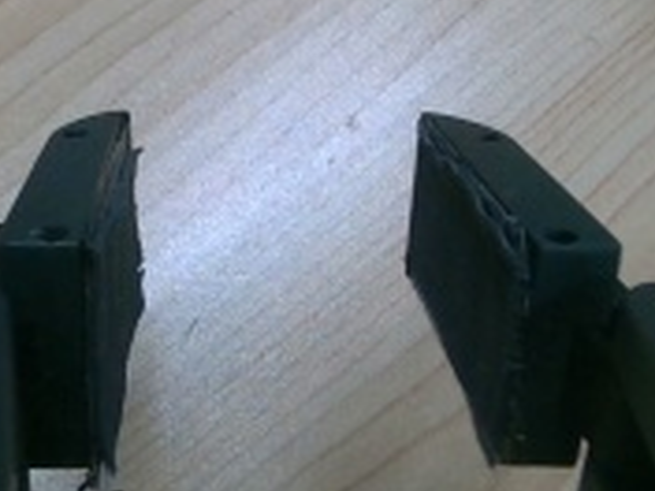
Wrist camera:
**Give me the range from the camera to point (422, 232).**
0.107 metres from the camera.

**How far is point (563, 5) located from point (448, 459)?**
I'd say 0.098 metres.

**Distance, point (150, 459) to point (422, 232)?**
Around 0.055 metres, point to point.

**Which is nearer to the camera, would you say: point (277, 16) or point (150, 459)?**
Point (150, 459) is nearer.

